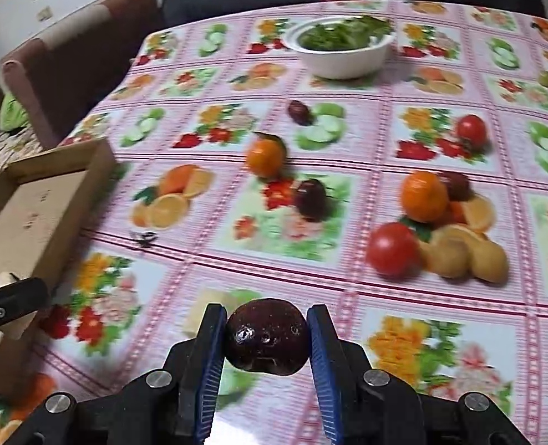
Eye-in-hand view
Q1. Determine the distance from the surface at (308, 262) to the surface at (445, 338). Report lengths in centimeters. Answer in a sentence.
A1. The Euclidean distance from the surface at (308, 262) to the surface at (445, 338) measures 10.4 centimeters.

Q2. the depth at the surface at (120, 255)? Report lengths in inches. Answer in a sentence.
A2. The range from the camera to the surface at (120, 255) is 10.7 inches.

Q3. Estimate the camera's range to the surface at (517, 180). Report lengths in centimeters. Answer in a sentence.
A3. Relative to the camera, the surface at (517, 180) sits at a depth of 24.0 centimeters.

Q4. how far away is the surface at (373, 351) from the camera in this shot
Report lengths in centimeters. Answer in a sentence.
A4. The estimated depth of the surface at (373, 351) from the camera is 17.8 centimeters.

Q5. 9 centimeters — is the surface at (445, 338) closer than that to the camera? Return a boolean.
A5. False

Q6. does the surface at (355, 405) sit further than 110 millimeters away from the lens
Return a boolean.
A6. False

